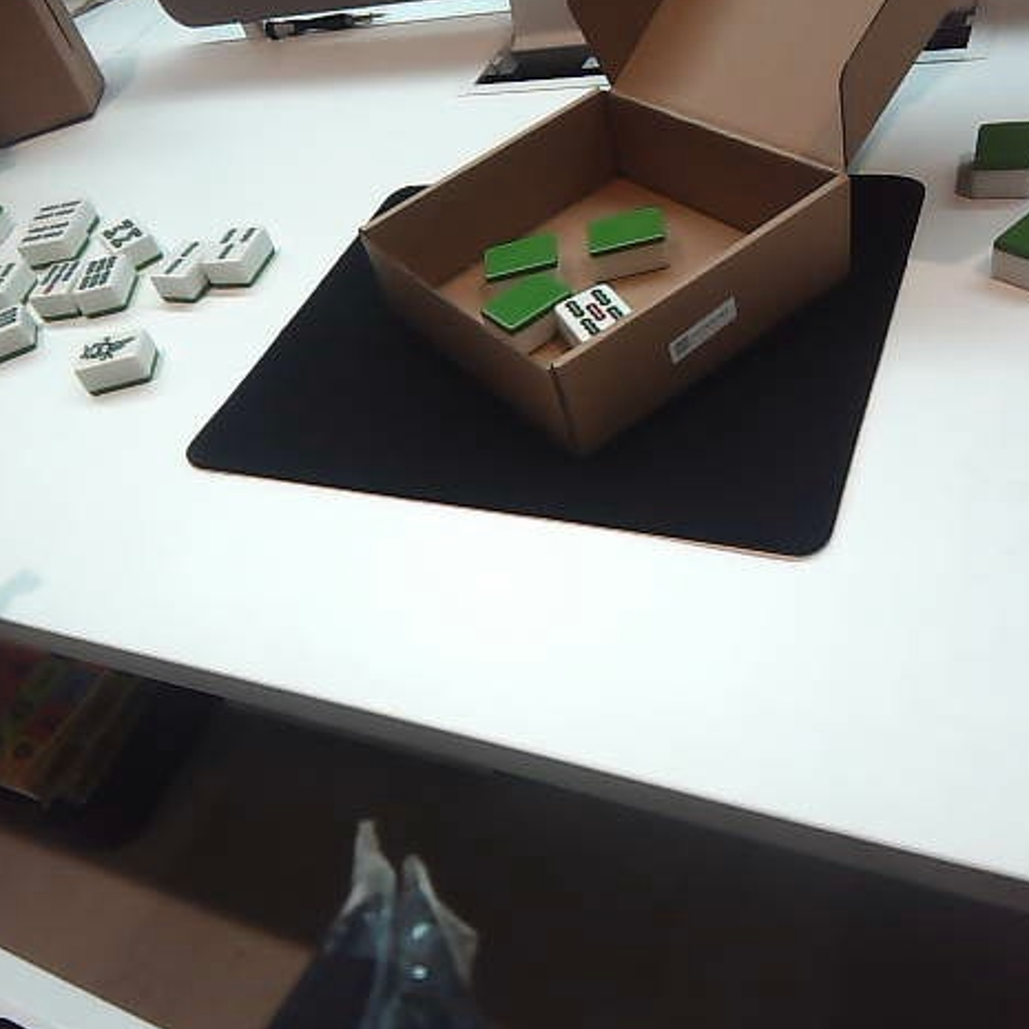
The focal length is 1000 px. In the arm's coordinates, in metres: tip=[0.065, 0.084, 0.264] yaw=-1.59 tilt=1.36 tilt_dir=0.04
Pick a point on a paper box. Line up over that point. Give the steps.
Paper box: at (724, 324)
Where the gripper would land: below the image
Gap right in the image ~ 0.064 m
Gap up in the image ~ 0.380 m
Image right, in the arm's axes = (cos(yaw), sin(yaw)) = (cos(-1.59), sin(-1.59)) = (-0.019, -1.000)
Image up, in the arm's axes = (-sin(yaw), cos(yaw)) = (1.000, -0.019)
Move = gap right * image right + gap up * image up = 0.064 * (-0.019, -1.000) + 0.380 * (1.000, -0.019) = (0.379, -0.071) m
Target = tip + move = (0.065, 0.084) + (0.379, -0.071) = (0.444, 0.013) m
Length of the move = sqrt(0.379**2 + (-0.071)**2) = 0.386 m
Lined up before moving (within 0.02 m)? 0.386 >= 0.02, so no
